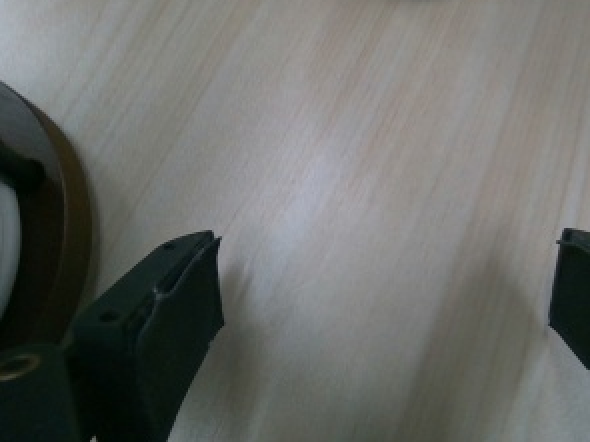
Give me the depth of the dark round holder at (71,215). I need it in centimeters. Leave out the unit.

11.3

What's the z-distance of point (389,255) from the camera (centimeters)? Leave out the unit.

11.3

Of point (435,297) and point (243,51), which one is farther from the camera?

point (243,51)

Let me know the depth of point (147,219). I need it in centimeters. Leave out the unit.

12.3

What is the distance between the camera and point (51,243) (centimeters)? Leave out the unit.

10.8

Tell me the distance between point (51,243) and the dark round holder at (71,215). I need it in centimeters. Leave out the unit.

0.9

